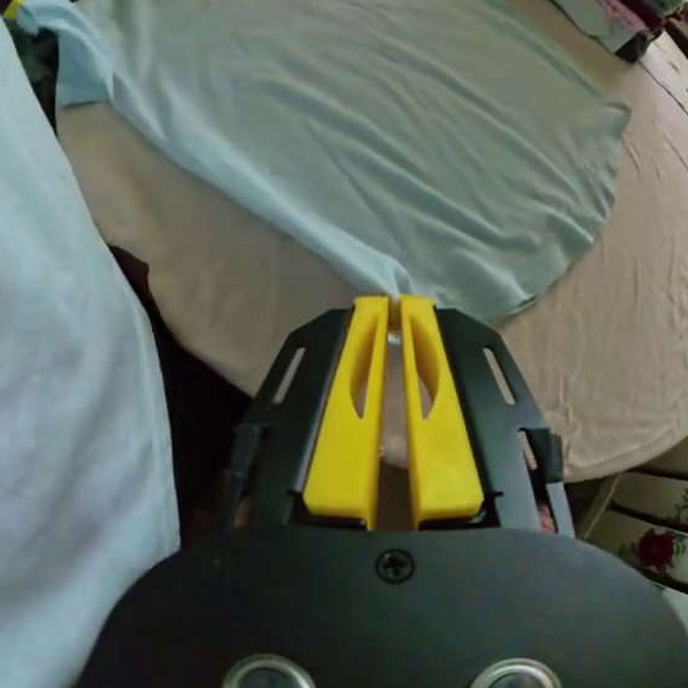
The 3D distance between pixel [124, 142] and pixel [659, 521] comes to 113.6 cm.
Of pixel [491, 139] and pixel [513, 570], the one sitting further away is pixel [491, 139].
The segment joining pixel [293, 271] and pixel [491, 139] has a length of 20.6 cm.
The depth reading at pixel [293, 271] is 21.7 cm.
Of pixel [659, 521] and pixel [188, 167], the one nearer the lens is pixel [188, 167].
